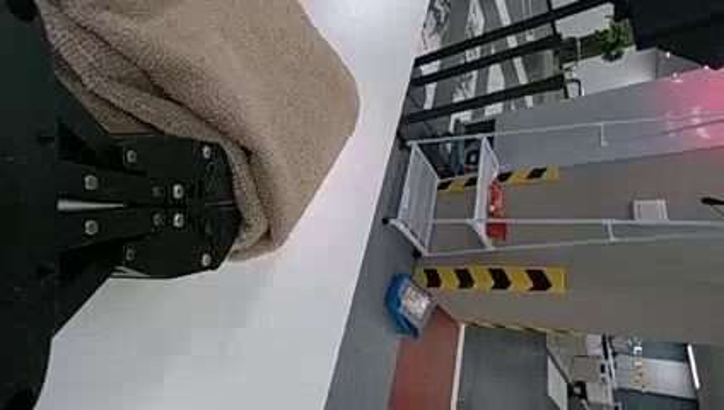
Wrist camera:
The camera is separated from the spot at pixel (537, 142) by 2211 millimetres.
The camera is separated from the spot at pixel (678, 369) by 10333 millimetres.
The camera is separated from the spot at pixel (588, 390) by 7210 millimetres.
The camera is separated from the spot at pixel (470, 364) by 2857 millimetres.
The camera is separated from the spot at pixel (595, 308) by 1879 millimetres.
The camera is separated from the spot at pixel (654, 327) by 1899 millimetres.
